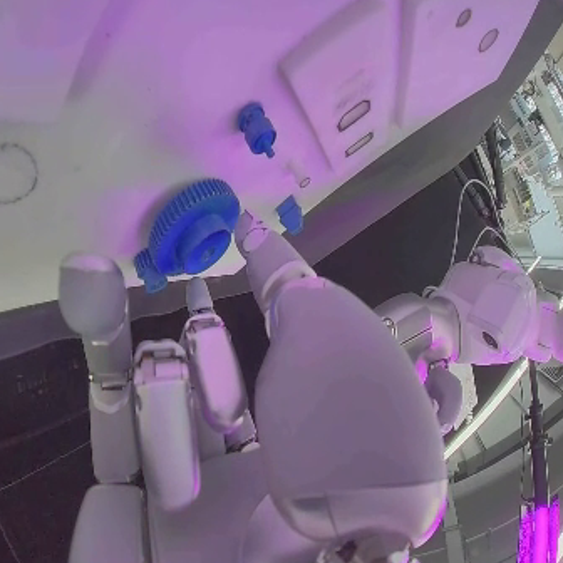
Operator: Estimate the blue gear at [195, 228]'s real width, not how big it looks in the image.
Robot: 0.056 m
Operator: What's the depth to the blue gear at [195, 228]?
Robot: 0.116 m
